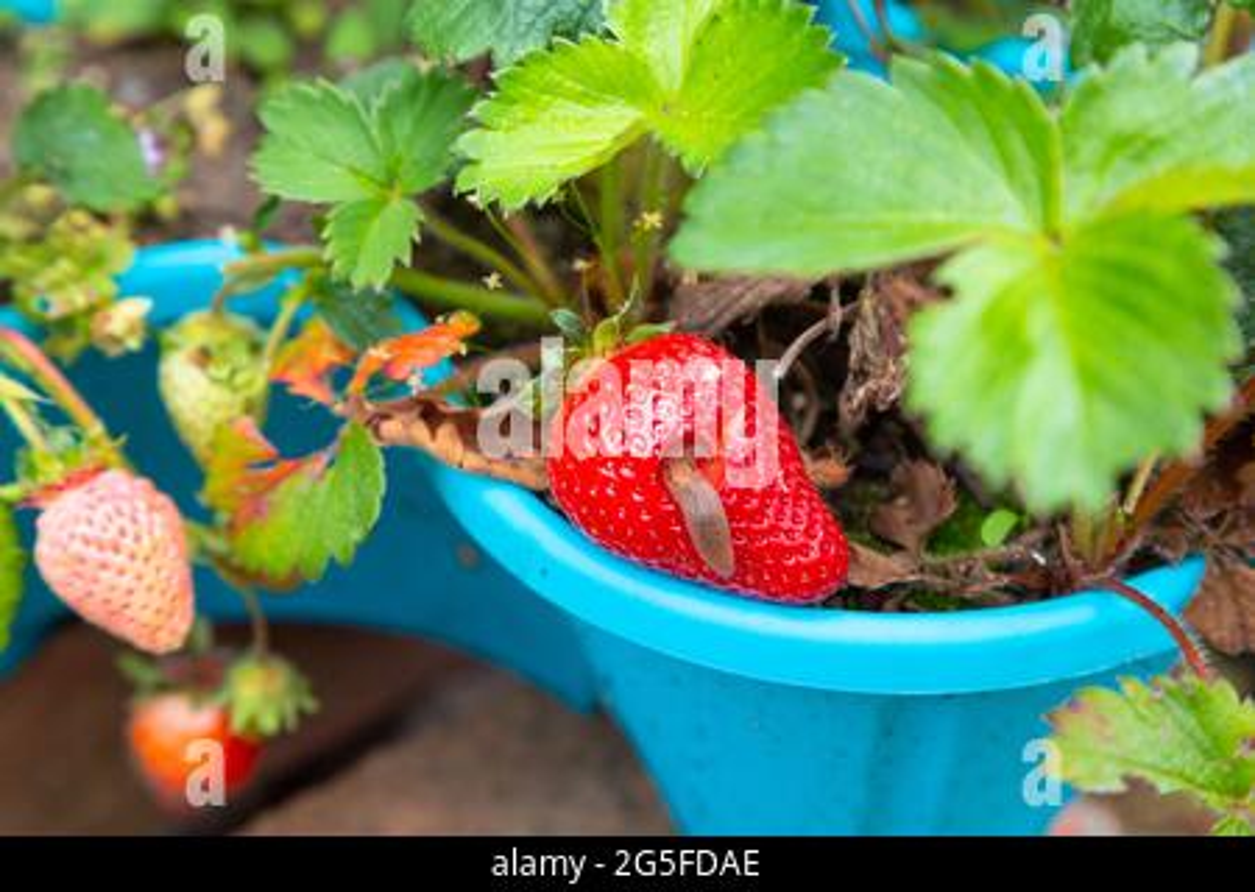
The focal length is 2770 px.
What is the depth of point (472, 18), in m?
0.42
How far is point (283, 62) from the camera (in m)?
0.59
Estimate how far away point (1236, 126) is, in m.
0.37
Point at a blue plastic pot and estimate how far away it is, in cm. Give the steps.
Location: (821, 687)
Endpoints: (447, 503), (1161, 670)
Apparent span = √((1161 - 447)² + (670 - 503)²) = 733 px
Real span ≈ 11.4 cm
Distance from the camera = focal length · real span / apparent span = 2770 · 11.4 / 733 = 43.1 cm
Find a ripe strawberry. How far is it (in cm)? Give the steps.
Location: (720, 480)
Endpoints: (575, 386), (840, 583)
Apparent span = √((840 - 575)² + (583 - 386)²) = 330 px
Real span ≈ 4.8 cm
Distance from the camera = focal length · real span / apparent span = 2770 · 4.8 / 330 = 40.3 cm
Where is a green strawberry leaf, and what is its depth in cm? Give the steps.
Location: (879, 174)
Endpoints: (676, 238), (1052, 129)
Apparent span = √((1052 - 676)² + (238 - 129)²) = 391 px
Real span ≈ 5.1 cm
Distance from the camera = focal length · real span / apparent span = 2770 · 5.1 / 391 = 36.1 cm
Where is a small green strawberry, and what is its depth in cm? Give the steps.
Location: (210, 374)
Endpoints: (196, 458), (224, 313)
Apparent span = √((224 - 196)² + (458 - 313)²) = 148 px
Real span ≈ 2.5 cm
Distance from the camera = focal length · real span / apparent span = 2770 · 2.5 / 148 = 46.8 cm
